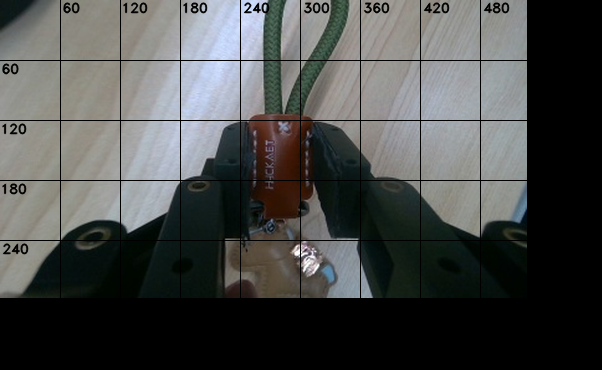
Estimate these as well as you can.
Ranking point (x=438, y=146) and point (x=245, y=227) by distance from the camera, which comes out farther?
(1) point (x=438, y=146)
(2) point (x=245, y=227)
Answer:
1
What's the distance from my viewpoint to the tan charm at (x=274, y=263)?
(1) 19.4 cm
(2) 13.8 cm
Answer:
2
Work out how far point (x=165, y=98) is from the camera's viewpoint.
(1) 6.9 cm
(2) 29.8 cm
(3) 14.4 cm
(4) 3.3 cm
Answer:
3
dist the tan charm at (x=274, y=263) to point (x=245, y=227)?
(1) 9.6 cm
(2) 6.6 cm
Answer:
2
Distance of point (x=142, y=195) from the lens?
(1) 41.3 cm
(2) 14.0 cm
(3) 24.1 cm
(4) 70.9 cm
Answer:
2
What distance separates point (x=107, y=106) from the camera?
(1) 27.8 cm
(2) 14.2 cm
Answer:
2
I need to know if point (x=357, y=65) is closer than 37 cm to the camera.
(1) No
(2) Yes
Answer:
2
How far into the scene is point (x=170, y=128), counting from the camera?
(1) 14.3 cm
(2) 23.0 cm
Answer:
1
